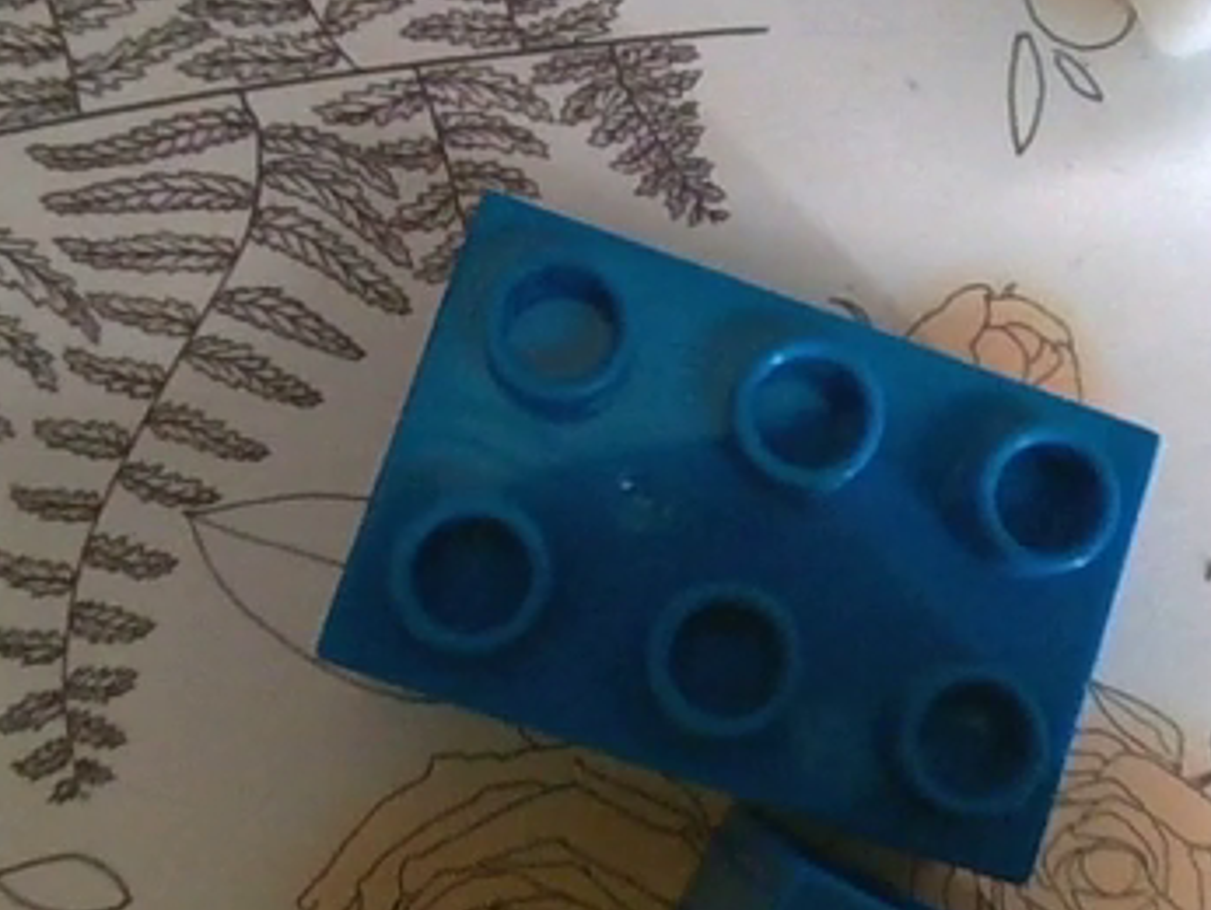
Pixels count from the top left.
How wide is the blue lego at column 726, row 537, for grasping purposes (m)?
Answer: 0.030m
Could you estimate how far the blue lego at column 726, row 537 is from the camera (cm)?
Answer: 8.5cm
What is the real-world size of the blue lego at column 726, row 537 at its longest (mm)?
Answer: 46mm
